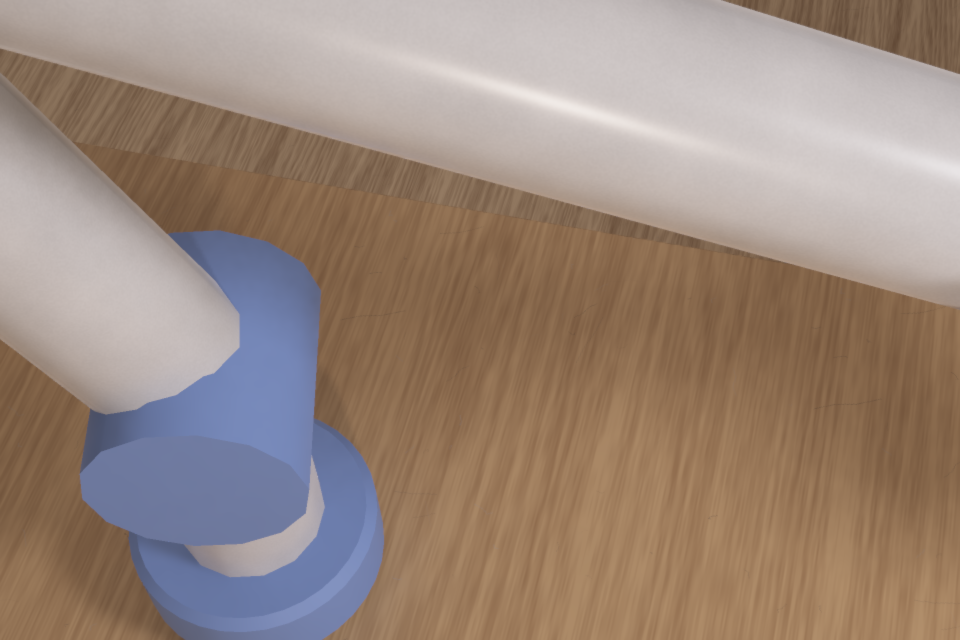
How far is the surface at 902,297 from where the picture was taken? (in meters)
Answer: 0.685
How far is the surface at 606,175 from where the picture was taken? (in meters)
Answer: 0.355
How far is the surface at 247,583 from where the picture was taken? (in meters)
Answer: 0.578
How far is the surface at 275,139 from where the picture was taken? (in meters)
Answer: 1.926
How far is the surface at 303,318 from where the picture was taken? (in meters)
Answer: 0.523
How far is the surface at 477,328 from where the picture was taken? (in meters)
Answer: 0.687
Estimate how far the surface at 275,139 lies from the surface at 477,328 in the physical scene. (in meters)
Answer: 1.290
Length of the straight line joining the surface at 247,583 and the surface at 303,318? (in meters)
Answer: 0.121
